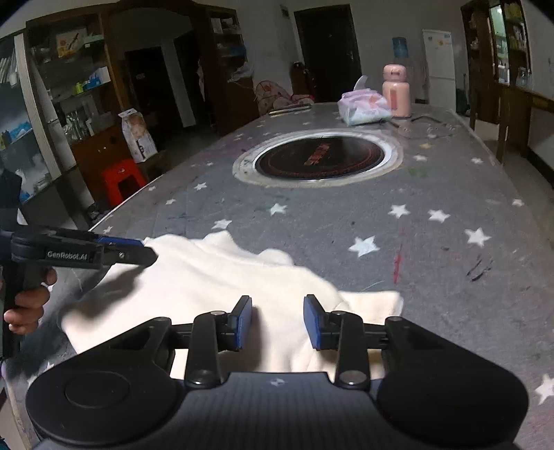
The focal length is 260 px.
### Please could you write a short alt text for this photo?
A black gripper over a crumpled cream cloth on a grey table patterned with white stars.

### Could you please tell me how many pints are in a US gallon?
Eight pints.

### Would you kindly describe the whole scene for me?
A black gripper is positioned over a crumpled cream cloth on a grey table with white stars, while a hand holds another black device at the left. Further along the table are a round dark panel with a pale rim, a soft pack and a pink bottle-like container. Shelves, cabinets and a dark doorway can be seen in the room behind.

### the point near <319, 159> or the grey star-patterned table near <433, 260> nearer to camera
grey star-patterned table

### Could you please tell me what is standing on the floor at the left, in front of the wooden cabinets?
It is a small red stool.

